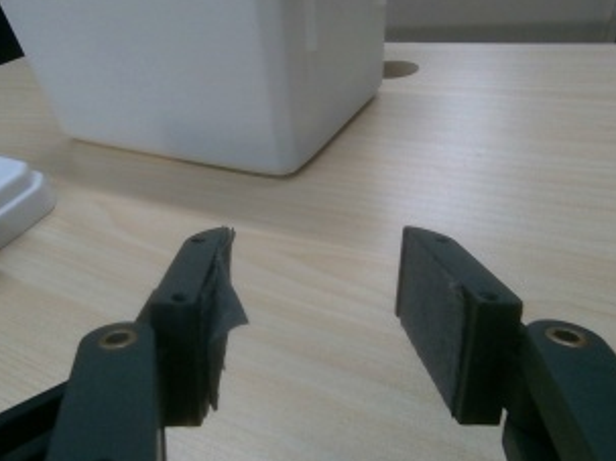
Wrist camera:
depth at the spot at pixel (297, 29) - 21.9 cm.
distance the box at (200, 70) to the spot at pixel (440, 376) - 20.9 cm.
distance from camera to the box at (200, 70) - 23.8 cm.
sensor-to-spot at pixel (7, 187) distance - 23.6 cm.
nearest to cam (the spot at pixel (267, 183)|the spot at pixel (440, 376)) - The spot at pixel (440, 376).
measured distance the spot at pixel (267, 183) to the spot at pixel (324, 195) - 3.8 cm.
